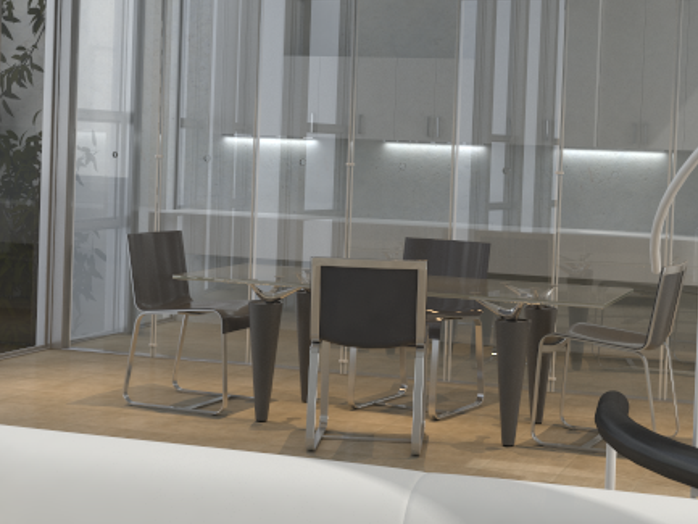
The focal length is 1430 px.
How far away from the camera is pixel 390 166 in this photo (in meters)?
8.88

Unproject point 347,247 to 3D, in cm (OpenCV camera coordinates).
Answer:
(-1, -9, 900)

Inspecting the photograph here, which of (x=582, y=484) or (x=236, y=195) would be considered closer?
(x=582, y=484)

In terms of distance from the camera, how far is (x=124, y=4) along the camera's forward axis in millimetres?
9446

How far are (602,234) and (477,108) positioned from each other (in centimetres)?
108

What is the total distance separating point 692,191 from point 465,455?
97.2 inches

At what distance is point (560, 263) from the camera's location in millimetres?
8531

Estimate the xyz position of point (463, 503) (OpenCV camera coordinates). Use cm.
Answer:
(25, 52, 310)

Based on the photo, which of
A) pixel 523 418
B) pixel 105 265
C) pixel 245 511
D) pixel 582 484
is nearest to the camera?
pixel 245 511

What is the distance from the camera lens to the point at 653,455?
374 centimetres

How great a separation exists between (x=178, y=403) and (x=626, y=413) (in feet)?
13.5

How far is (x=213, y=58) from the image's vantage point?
364 inches

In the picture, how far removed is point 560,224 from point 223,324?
222 centimetres

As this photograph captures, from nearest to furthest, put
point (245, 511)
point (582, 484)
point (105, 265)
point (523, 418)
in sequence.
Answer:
point (245, 511) → point (582, 484) → point (523, 418) → point (105, 265)

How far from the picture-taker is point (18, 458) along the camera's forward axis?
3459mm

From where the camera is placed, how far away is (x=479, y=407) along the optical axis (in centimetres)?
807

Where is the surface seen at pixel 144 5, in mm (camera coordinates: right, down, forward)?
(-1340, -1683, 9382)

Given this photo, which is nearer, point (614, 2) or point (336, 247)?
point (614, 2)

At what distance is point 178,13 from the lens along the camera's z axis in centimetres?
930

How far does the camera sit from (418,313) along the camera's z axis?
21.9 ft

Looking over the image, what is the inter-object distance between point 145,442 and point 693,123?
18.2 feet

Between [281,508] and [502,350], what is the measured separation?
12.6 feet

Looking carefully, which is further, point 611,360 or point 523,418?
point 611,360
